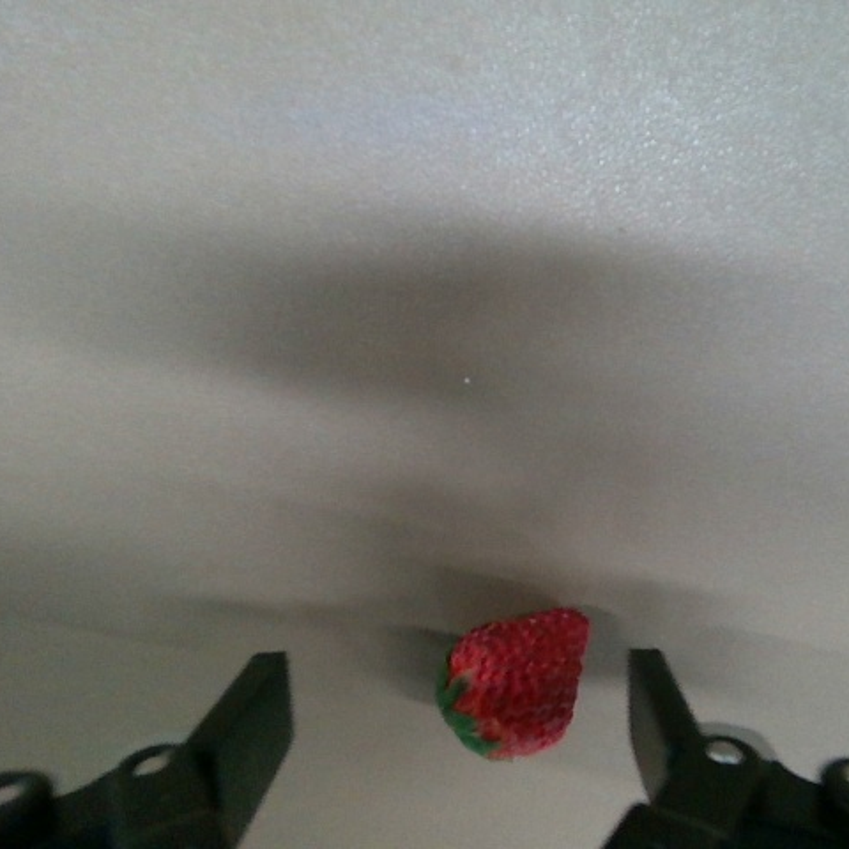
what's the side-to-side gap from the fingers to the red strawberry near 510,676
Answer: right by 1.2 cm
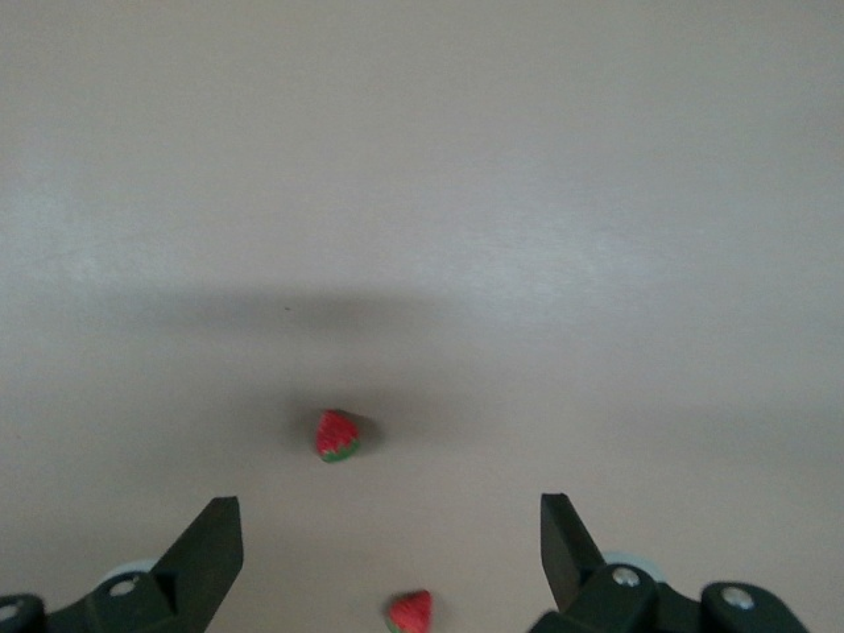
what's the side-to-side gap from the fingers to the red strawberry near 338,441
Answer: left by 5.1 cm
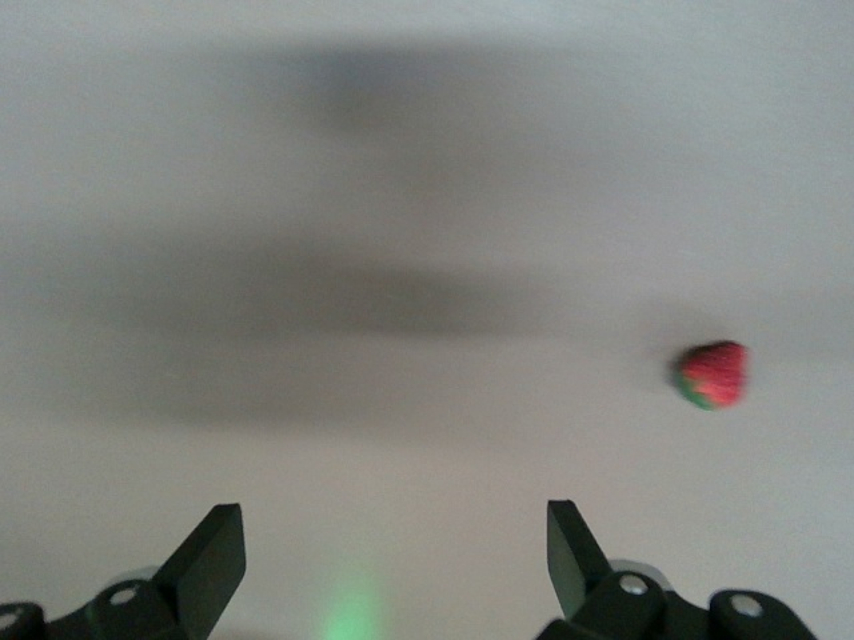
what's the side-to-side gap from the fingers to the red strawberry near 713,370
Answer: right by 16.1 cm
